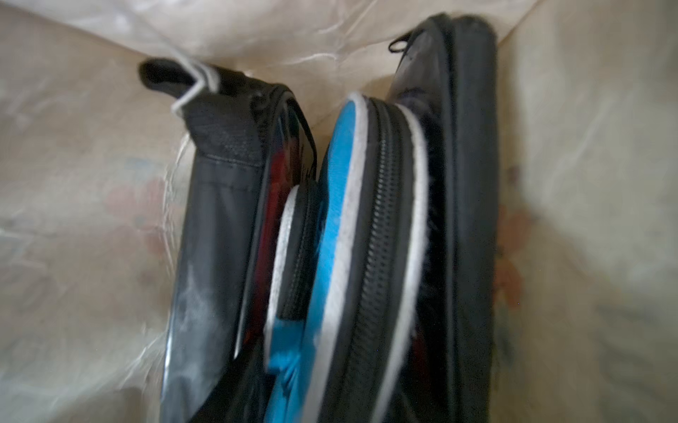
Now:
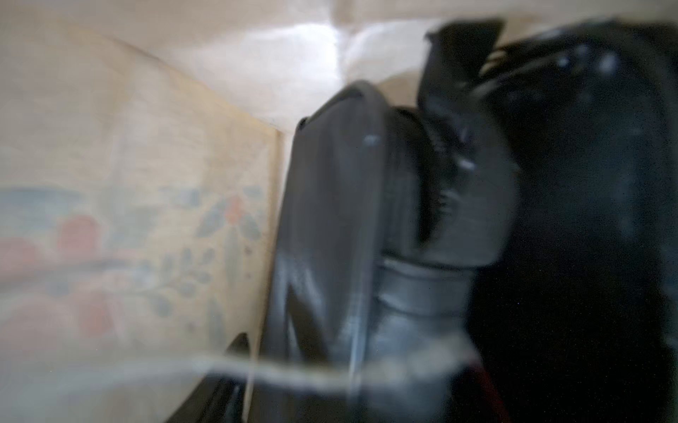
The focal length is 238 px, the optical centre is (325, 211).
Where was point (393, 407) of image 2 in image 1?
on the gripper
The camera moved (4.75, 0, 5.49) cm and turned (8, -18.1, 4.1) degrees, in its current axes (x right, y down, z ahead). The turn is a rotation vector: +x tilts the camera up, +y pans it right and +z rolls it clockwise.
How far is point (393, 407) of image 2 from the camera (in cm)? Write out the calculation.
In image 1: it moves with the camera, so can't triangulate
Depth ≈ 6.3 cm
